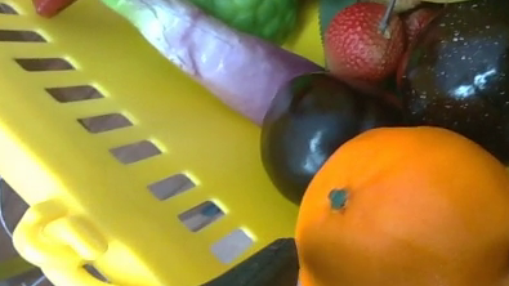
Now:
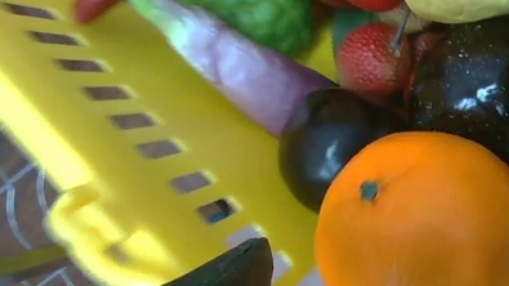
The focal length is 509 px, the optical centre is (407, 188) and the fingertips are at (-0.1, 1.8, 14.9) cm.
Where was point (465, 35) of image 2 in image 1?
[460, 16]
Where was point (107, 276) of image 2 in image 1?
out of view
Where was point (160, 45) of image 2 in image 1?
[131, 38]
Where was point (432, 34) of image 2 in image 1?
[426, 11]
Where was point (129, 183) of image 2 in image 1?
[101, 192]
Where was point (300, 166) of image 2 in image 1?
[283, 160]
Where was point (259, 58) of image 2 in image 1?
[240, 47]
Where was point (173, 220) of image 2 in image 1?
[152, 230]
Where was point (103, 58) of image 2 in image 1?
[70, 55]
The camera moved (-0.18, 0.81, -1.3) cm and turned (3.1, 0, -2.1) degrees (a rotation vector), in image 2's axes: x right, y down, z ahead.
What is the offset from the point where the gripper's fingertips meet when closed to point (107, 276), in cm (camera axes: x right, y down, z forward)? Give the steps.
Same point in image 1: out of view, so can't triangulate
Estimated depth ≈ 15.6 cm
Right of the camera = (x − centre x) × depth / focal length = (107 − 407) × 15.6 / 509 = -9.2 cm
Down from the camera = (y − centre y) × depth / focal length = (276 − 188) × 15.6 / 509 = 2.7 cm
From the fingertips = (right, down, depth) − fingertips = (-9.2, 2.7, 15.6) − (-0.1, 1.8, 14.9) = (-9.1, 0.9, 0.7) cm
Would the fingertips close on that exact spot? no
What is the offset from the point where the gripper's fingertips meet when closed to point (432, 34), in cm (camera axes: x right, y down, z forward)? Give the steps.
Same point in image 1: (426, 11)
Lens distortion: small
Without the rotation = (426, 11) rotated by (-3.1, 0, 2.1) degrees = (432, 42)
Disparity in y = 42 − 34 = 8 px, too small to triangulate
Estimated depth ≈ 24.9 cm
Right of the camera = (x − centre x) × depth / focal length = (432 − 407) × 24.9 / 509 = 1.2 cm
Down from the camera = (y − centre y) × depth / focal length = (34 − 188) × 24.9 / 509 = -7.5 cm
From the fingertips = (right, down, depth) − fingertips = (1.2, -7.5, 24.9) − (-0.1, 1.8, 14.9) = (1.3, -9.3, 10.0) cm
Would the fingertips close on that exact spot? no
